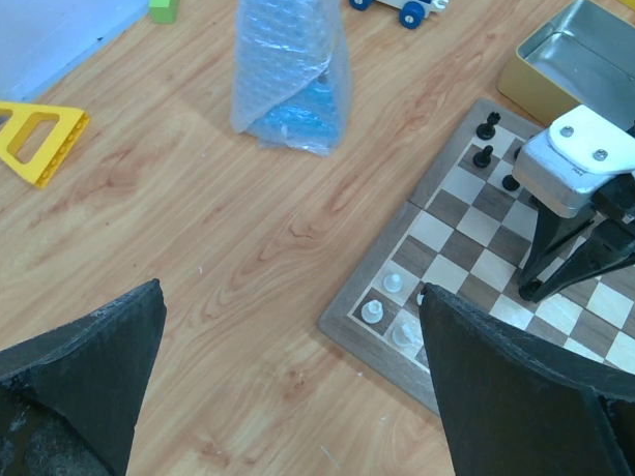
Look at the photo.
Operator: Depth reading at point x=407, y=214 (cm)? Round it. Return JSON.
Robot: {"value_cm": 41}
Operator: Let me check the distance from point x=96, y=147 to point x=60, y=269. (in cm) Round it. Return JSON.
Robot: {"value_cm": 14}
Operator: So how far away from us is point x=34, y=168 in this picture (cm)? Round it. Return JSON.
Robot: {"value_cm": 44}
